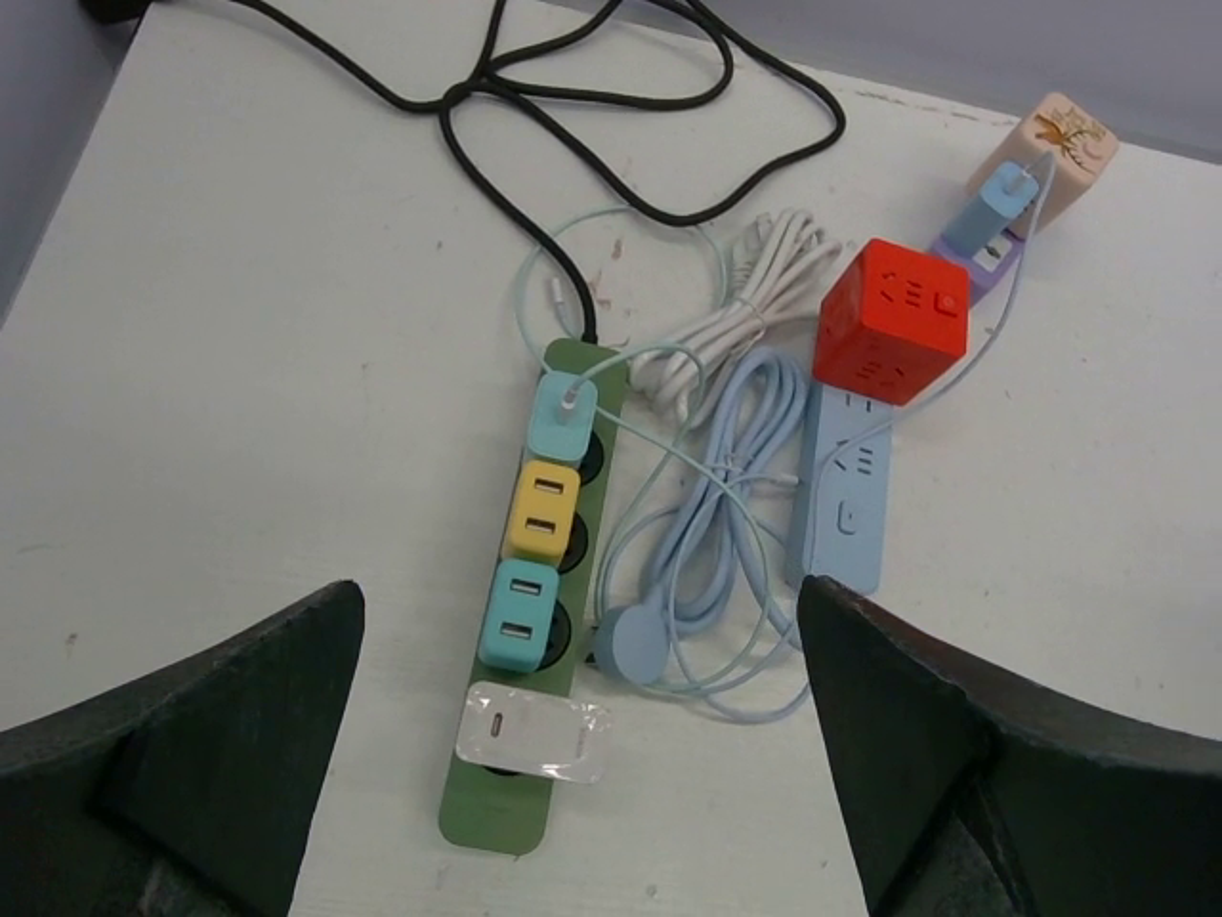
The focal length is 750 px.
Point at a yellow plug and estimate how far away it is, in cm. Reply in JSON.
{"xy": [545, 501], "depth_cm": 31.5}
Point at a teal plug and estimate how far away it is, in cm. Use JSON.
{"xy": [516, 621], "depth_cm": 29.5}
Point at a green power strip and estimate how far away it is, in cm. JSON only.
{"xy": [493, 812], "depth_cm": 31.3}
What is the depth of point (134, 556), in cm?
34.7
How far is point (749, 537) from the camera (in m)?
0.400
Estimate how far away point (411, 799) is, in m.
0.334
